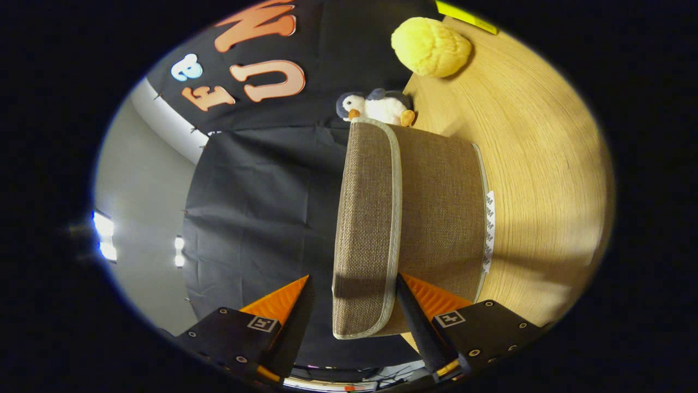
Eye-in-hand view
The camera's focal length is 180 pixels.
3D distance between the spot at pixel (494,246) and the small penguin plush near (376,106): 43.7 centimeters.
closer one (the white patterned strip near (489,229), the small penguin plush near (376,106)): The white patterned strip.
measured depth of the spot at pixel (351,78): 54.2 centimeters.
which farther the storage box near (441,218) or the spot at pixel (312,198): The spot at pixel (312,198).
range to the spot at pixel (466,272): 16.2 centimeters.
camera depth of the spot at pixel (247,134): 98.0 centimeters.
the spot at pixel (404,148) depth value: 17.6 centimeters.
